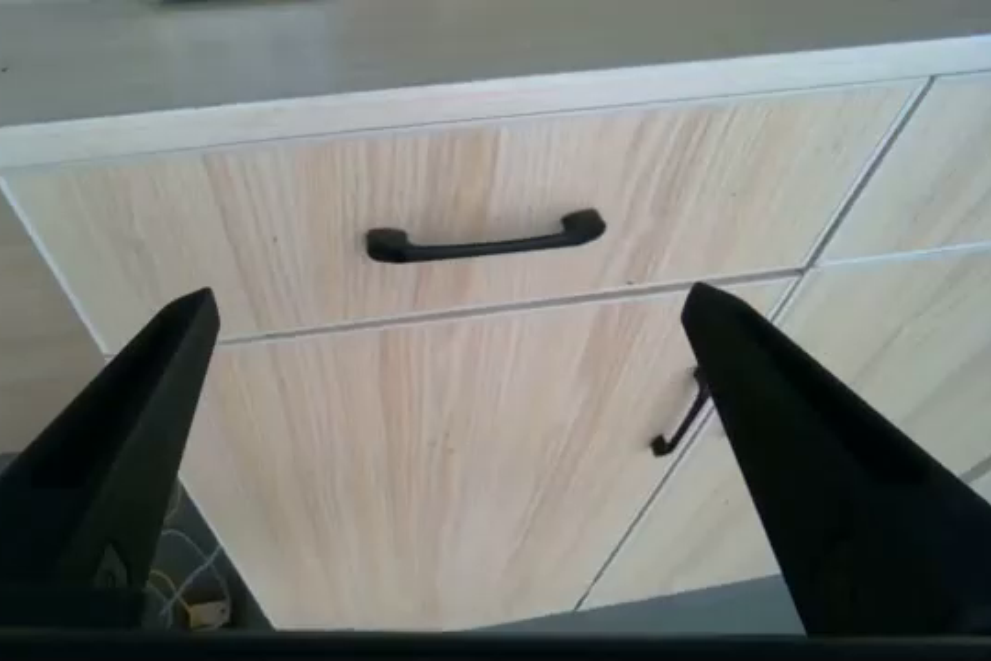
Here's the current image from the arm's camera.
Give me the range from the camera to the drawer at pixel [716, 180]. (Unit: inches) Reply in plain English. Answer: Roughly 13.7 inches from the viewpoint.
Roughly how long would you say the drawer at pixel [716, 180] is in inches? Reply in plain English. Answer: Probably 18.4 inches.
